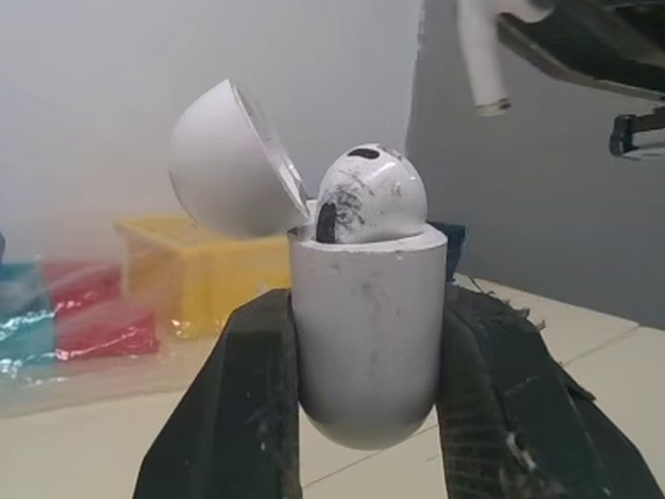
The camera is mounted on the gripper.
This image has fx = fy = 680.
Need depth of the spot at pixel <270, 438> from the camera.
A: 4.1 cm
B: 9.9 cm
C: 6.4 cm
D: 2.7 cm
C
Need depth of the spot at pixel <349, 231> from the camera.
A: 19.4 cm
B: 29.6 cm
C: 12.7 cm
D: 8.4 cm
D
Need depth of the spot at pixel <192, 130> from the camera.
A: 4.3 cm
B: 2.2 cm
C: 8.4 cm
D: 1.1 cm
C
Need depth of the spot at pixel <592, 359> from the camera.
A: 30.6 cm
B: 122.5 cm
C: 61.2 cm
C
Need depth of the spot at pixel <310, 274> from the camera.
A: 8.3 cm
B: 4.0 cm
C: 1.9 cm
A
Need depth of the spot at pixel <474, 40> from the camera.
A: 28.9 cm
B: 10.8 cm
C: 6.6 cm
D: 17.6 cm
B
